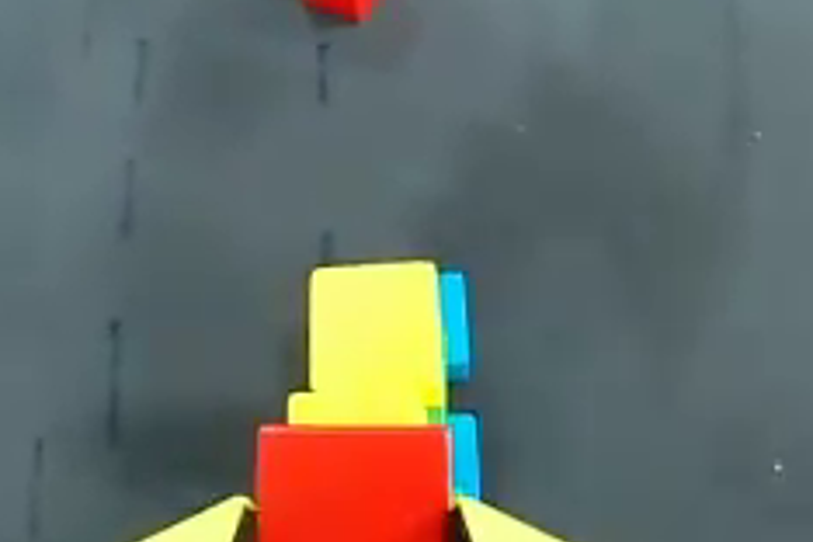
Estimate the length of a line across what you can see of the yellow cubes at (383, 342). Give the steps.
Real size ~ 3.1 cm
Opposite edges: (310, 342), (442, 342)
Apparent size = 442 - 310 = 132 px
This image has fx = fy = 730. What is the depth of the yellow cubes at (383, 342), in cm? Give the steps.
Depth = focal length * real size / apparent size = 730 * 3.1 / 132 = 17.1 cm
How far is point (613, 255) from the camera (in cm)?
25.9
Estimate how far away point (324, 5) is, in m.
0.317
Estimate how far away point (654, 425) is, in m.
0.233
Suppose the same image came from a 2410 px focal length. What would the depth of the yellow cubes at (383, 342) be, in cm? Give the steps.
Depth = focal length * real size / apparent size = 2410 * 3.1 / 132 = 56.6 cm
